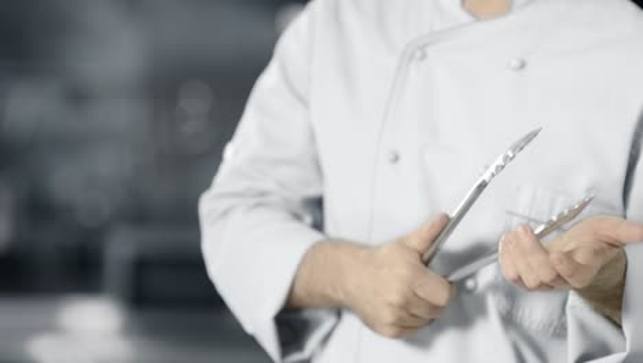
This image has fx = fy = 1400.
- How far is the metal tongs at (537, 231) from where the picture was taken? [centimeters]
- About 142.7 cm
